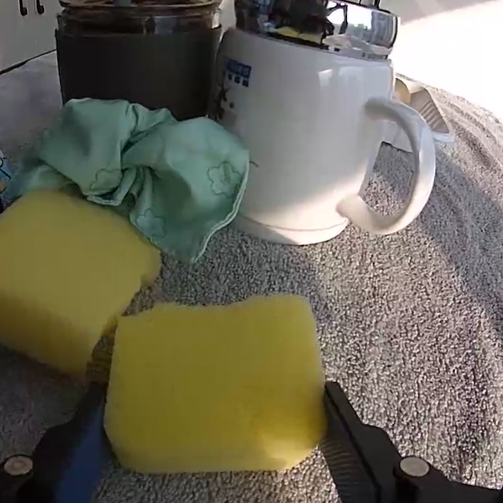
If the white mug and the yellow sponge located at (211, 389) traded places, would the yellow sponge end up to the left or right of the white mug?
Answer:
right
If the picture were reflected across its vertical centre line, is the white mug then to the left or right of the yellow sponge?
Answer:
left
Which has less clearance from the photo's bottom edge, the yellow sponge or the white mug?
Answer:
the yellow sponge
